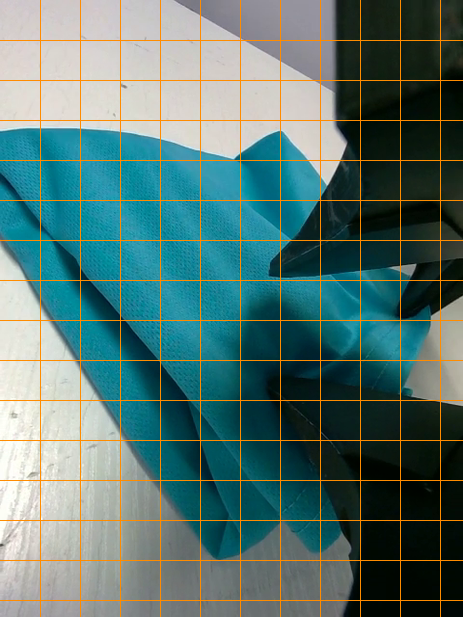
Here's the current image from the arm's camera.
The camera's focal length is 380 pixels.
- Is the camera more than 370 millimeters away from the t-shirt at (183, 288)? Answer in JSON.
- {"result": false}
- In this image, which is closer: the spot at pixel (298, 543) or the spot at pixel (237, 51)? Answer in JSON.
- {"result": "spot at pixel (298, 543)"}
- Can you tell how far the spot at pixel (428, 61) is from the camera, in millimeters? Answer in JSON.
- {"result_mm": 30}
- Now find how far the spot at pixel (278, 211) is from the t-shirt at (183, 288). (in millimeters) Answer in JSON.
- {"result_mm": 110}
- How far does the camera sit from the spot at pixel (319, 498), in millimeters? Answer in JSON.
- {"result_mm": 135}
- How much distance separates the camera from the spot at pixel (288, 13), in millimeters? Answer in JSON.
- {"result_mm": 660}
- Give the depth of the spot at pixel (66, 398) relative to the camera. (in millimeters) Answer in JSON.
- {"result_mm": 133}
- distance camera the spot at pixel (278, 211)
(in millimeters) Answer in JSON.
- {"result_mm": 241}
